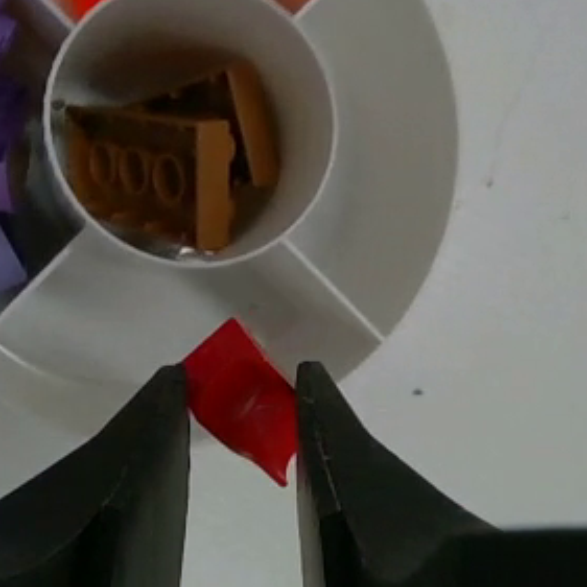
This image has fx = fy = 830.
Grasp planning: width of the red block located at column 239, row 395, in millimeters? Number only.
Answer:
15
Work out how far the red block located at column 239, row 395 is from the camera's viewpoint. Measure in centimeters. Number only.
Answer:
14.2
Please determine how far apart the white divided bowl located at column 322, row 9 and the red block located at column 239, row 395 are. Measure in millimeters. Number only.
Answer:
116
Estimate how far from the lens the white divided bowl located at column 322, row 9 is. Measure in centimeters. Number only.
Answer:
21.3
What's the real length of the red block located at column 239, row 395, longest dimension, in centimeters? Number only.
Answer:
2.6
